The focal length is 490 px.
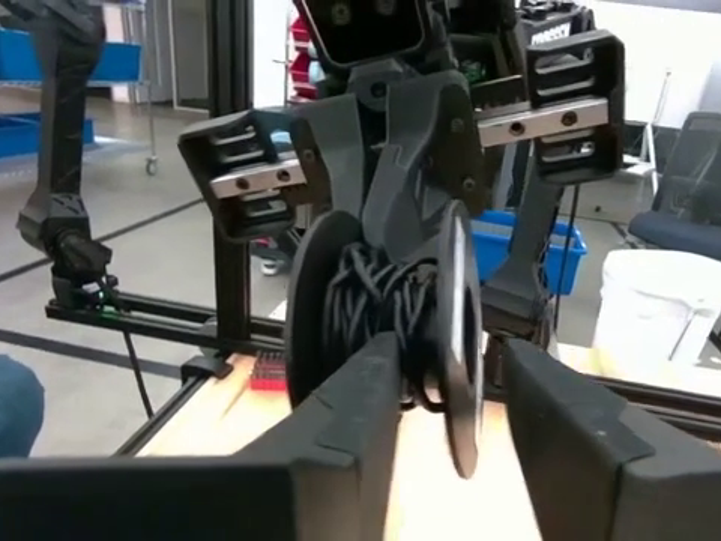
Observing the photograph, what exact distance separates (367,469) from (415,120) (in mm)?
136

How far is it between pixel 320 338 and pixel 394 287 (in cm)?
2.2

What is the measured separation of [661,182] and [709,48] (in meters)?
1.799

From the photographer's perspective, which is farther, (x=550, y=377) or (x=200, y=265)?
(x=200, y=265)

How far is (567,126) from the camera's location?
0.184 meters

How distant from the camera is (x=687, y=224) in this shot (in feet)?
7.709

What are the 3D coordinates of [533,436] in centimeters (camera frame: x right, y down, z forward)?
(3.1, 2.9, 8.3)

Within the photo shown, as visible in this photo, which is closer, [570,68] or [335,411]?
[335,411]

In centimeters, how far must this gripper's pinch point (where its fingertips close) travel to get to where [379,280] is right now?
2.9

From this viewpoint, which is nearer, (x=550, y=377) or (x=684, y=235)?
(x=550, y=377)

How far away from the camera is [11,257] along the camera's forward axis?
268.4 centimetres

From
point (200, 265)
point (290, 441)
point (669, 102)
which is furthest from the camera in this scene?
point (669, 102)

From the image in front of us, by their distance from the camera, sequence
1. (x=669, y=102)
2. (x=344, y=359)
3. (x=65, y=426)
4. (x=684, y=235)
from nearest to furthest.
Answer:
(x=344, y=359) < (x=65, y=426) < (x=684, y=235) < (x=669, y=102)

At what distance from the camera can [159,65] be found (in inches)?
210.70

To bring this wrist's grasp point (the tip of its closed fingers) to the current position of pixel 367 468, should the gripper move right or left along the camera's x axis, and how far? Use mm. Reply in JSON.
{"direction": "left", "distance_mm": 20}

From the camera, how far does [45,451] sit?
1497 millimetres

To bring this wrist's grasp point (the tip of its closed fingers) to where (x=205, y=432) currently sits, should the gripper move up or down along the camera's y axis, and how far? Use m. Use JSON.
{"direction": "down", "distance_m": 0.152}

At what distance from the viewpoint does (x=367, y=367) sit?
86 millimetres

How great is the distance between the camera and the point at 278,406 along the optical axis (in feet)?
1.882

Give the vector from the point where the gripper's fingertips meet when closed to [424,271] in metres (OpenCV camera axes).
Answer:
(-0.005, -0.019, 0.017)

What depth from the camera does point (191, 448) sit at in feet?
1.658

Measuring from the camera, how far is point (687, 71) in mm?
3638

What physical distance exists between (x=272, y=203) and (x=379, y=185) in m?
0.085

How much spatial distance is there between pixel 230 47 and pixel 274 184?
14.79 inches

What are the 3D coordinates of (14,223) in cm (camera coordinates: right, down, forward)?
(-208.3, -28.6, 313.7)

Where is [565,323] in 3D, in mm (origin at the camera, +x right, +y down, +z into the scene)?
(1005, 262, 2289)

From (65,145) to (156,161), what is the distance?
4101 millimetres
